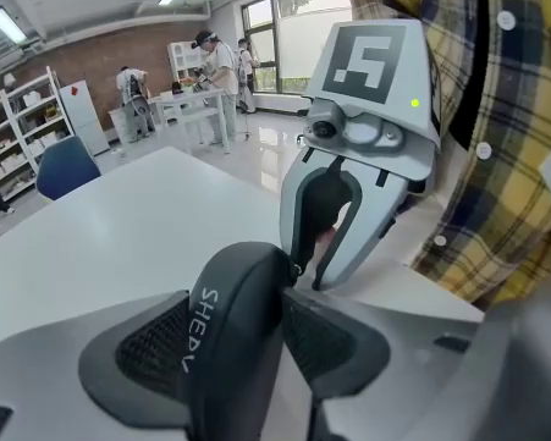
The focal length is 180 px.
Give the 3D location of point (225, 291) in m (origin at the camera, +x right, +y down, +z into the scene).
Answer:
(-0.029, 0.044, 0.106)

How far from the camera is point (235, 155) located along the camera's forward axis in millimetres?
2224

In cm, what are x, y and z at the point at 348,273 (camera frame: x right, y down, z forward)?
(5.2, 3.7, 13.0)

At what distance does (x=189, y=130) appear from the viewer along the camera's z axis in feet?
9.091

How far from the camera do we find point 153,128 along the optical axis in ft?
10.626

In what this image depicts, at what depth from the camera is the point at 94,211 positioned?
0.242 meters

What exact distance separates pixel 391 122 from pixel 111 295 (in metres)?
0.303

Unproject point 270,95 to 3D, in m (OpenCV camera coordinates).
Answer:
(-0.010, -2.629, 3.420)

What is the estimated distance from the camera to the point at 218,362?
8.6 centimetres

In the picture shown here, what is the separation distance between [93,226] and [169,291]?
20.8cm

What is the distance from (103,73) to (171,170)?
4680 mm

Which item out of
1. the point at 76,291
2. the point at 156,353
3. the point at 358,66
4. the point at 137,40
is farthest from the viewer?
the point at 137,40

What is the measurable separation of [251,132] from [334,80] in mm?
3038

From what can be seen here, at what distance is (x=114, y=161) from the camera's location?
2342mm

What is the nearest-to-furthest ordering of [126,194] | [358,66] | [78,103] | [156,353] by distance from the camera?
[156,353] → [358,66] → [126,194] → [78,103]

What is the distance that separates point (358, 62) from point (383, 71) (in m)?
0.018

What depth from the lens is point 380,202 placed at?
120 millimetres

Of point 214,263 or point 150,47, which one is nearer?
point 214,263

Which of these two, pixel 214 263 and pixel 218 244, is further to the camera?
pixel 218 244

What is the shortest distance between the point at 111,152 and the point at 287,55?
164.60 inches

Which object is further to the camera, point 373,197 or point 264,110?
point 264,110

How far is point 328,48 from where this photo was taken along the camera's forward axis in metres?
0.104

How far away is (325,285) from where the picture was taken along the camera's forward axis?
0.136m
